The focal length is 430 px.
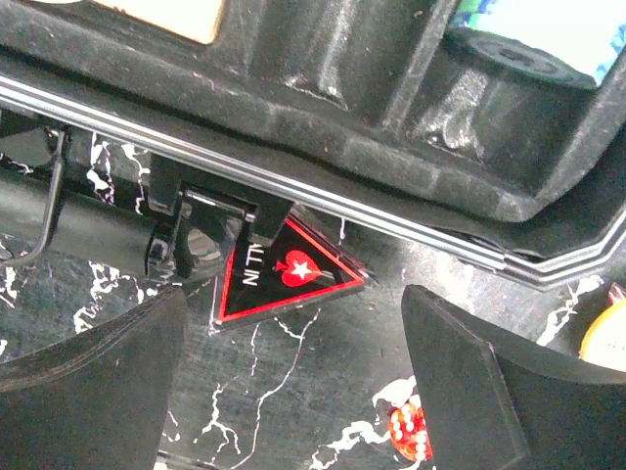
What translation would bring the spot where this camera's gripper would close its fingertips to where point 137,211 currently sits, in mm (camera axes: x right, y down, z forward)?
(-52, -28, 4)

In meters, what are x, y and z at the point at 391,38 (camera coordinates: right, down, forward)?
(0.022, -0.055, 0.120)

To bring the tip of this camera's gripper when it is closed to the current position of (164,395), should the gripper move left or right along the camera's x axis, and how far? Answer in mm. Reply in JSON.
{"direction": "left", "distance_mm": 31}

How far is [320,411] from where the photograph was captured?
197 millimetres

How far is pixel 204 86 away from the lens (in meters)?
0.097

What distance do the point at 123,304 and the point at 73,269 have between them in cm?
2.3

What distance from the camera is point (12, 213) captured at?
12.8 centimetres

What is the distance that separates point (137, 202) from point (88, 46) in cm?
6.7

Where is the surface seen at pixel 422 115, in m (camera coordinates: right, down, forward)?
(0.034, -0.037, 0.132)

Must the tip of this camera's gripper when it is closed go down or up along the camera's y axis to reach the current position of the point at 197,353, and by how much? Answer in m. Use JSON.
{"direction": "down", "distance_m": 0.032}

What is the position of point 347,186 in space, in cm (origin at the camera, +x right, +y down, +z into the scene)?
(0.9, -1.2, 10.6)

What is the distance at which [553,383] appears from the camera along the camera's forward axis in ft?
0.204

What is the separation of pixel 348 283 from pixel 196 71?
9.4cm

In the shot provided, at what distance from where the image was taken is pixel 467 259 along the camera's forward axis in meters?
0.110

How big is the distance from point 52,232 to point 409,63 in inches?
4.58

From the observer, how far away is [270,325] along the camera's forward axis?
0.176m

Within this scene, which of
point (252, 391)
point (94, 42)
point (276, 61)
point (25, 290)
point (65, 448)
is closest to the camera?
point (65, 448)

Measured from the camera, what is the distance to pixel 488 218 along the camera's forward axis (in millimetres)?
116

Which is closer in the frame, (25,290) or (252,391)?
(25,290)

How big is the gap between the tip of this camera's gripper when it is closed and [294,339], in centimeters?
4.0

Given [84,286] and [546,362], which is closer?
[546,362]

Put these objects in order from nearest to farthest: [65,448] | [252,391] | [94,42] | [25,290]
[65,448], [94,42], [25,290], [252,391]

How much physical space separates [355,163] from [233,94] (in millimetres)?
34

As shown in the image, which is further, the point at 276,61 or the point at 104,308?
the point at 104,308

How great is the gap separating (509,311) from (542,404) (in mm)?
123

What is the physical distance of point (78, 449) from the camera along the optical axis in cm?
7.3

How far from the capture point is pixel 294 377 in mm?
188
